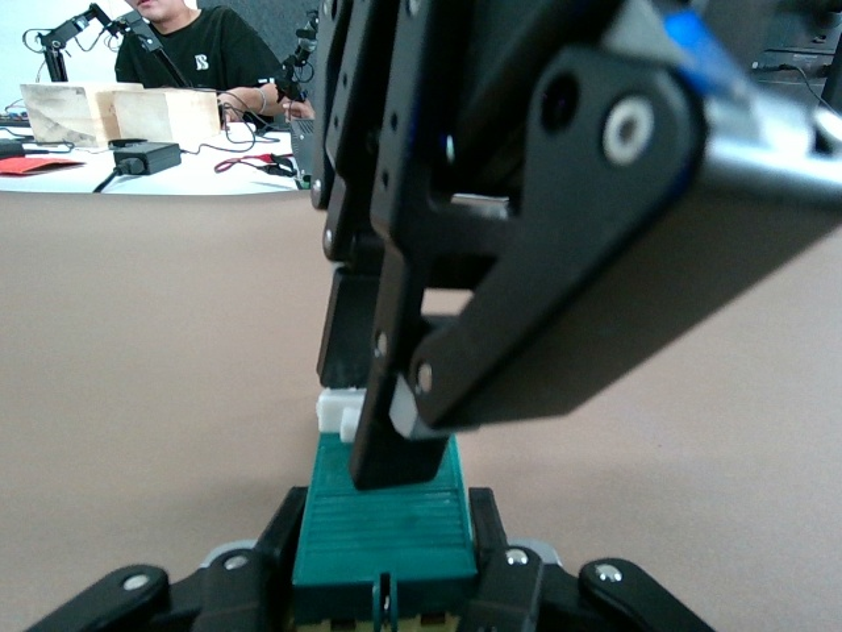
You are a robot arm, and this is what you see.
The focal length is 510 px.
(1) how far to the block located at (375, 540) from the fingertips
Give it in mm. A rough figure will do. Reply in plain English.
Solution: The distance from the fingertips to the block located at (375, 540) is 44 mm.
